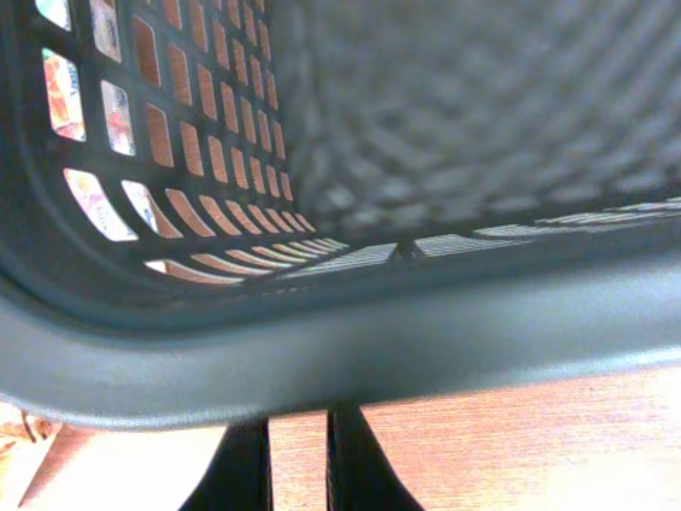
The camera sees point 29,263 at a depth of 3 inches.
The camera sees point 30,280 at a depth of 3 inches.
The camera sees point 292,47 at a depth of 13 inches.
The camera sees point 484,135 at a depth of 12 inches.
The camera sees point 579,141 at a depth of 12 inches.
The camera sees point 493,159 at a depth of 12 inches.
